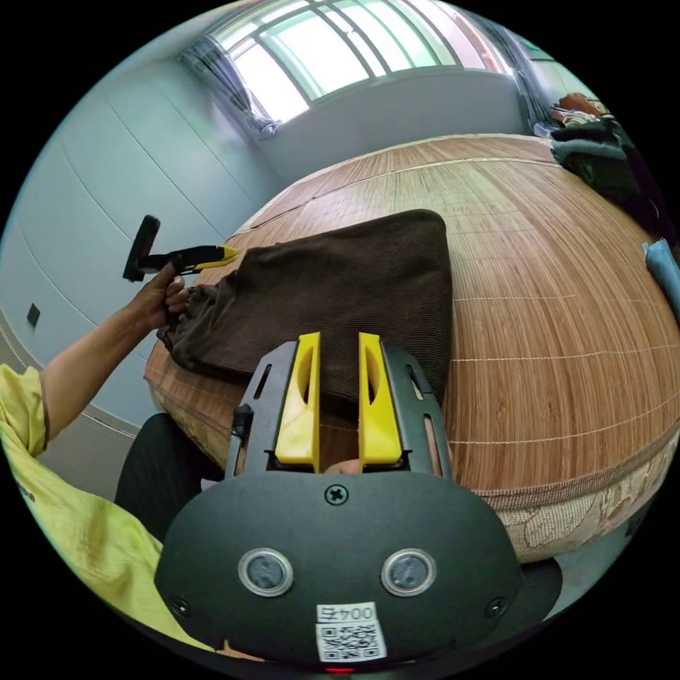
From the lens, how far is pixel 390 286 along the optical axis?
0.232 meters

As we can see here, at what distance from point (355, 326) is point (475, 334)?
0.135m

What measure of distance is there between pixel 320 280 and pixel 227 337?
0.680 ft

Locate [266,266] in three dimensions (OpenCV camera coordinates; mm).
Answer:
(-157, -168, 395)

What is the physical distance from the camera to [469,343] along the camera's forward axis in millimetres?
181

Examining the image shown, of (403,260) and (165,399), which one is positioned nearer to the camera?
(403,260)

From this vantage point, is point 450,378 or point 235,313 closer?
point 450,378

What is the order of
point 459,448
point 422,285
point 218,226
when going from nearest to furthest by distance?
1. point 459,448
2. point 422,285
3. point 218,226

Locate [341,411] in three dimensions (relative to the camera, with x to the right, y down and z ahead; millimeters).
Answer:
(3, 72, 202)

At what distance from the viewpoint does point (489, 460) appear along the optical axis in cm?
12.0

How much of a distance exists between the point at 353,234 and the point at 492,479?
1.214 feet

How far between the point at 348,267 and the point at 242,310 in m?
0.242

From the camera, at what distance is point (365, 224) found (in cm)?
29.3

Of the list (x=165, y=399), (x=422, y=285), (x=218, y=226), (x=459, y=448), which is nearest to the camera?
(x=459, y=448)

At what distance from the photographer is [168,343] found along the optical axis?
510 millimetres

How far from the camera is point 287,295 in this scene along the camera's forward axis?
1.082 ft

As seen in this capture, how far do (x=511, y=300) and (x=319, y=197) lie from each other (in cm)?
85.0

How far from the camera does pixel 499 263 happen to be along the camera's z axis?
0.687 feet

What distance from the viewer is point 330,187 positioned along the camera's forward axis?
2.544 ft

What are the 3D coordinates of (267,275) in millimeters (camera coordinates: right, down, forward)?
(-151, -144, 388)

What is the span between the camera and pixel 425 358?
16.9cm

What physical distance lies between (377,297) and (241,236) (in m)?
1.044

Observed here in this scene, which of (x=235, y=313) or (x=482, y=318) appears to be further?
(x=235, y=313)
